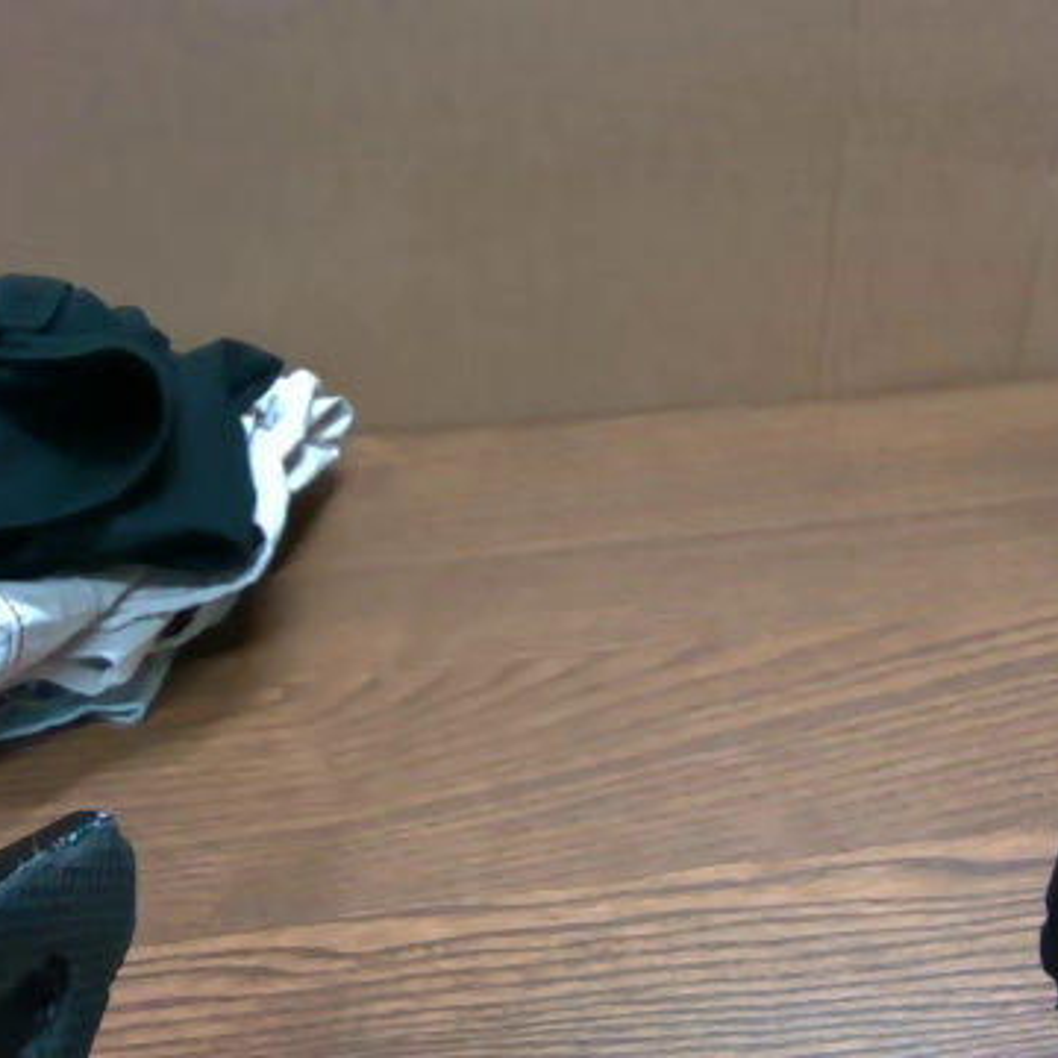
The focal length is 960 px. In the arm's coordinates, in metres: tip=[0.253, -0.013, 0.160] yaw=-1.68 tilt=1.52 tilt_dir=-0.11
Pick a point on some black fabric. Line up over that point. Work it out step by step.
Black fabric: pixel (63, 468)
Spot straight below the gripper: below the picture
Offset right in the picture ≈ -0.175 m
Offset up in the picture ≈ 0.214 m
Picture right, in the arm's axes = (cos(yaw), sin(yaw)) = (cos(-1.68), sin(-1.68)) = (-0.109, -0.994)
Picture up, in the arm's axes = (-sin(yaw), cos(yaw)) = (0.994, -0.109)
Move = offset right × picture right + offset up × picture up = -0.175 × (-0.109, -0.994) + 0.214 × (0.994, -0.109) = (0.232, 0.151) m
Target = tip + move = (0.253, -0.013) + (0.232, 0.151) = (0.485, 0.138) m
Length of the move = √(0.232² + 0.151²) = 0.277 m
Lined up before moving (within 0.02 m)? 0.277 ≥ 0.02, so no
